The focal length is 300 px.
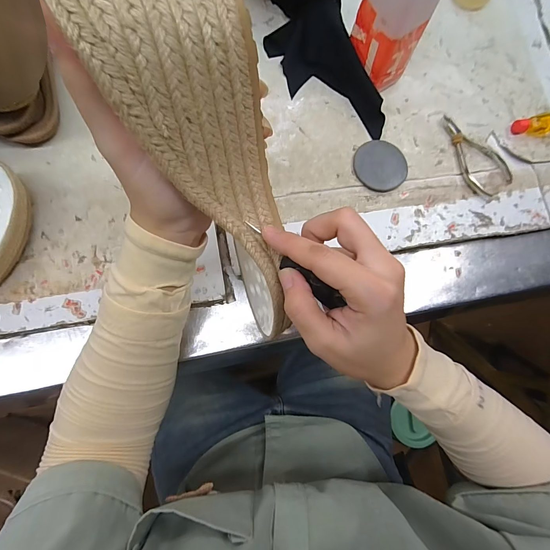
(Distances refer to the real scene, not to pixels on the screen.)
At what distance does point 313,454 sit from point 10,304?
344 mm

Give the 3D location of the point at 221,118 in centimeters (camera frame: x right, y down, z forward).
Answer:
(-2.6, -7.6, 15.4)

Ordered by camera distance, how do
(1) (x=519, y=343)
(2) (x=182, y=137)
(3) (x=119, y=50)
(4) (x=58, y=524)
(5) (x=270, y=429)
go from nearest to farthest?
(3) (x=119, y=50) < (2) (x=182, y=137) < (4) (x=58, y=524) < (5) (x=270, y=429) < (1) (x=519, y=343)

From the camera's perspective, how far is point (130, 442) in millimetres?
234

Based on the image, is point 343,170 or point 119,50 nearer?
point 119,50

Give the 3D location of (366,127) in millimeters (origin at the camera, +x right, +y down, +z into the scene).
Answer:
(101, -161, 341)

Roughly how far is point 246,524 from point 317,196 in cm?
29.0

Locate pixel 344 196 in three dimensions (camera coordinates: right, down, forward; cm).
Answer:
(7.4, -8.1, 32.2)

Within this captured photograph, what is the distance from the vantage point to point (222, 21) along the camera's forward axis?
13.1 centimetres

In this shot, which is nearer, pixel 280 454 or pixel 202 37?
pixel 202 37

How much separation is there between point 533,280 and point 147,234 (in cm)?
40.4

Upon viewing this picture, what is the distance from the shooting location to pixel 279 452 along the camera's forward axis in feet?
1.116

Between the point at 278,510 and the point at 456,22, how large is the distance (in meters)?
0.558

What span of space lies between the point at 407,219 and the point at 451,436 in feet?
0.684

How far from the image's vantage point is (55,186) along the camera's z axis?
30.1 centimetres

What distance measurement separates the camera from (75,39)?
0.361ft

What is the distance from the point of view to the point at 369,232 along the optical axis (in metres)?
0.182

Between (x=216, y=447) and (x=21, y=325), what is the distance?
26.6cm

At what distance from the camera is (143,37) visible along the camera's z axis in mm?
120

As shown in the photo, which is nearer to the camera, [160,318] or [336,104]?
[160,318]

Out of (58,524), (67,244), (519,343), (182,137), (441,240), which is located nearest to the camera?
(182,137)

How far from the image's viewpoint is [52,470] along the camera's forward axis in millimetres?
211

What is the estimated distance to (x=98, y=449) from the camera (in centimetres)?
21.9
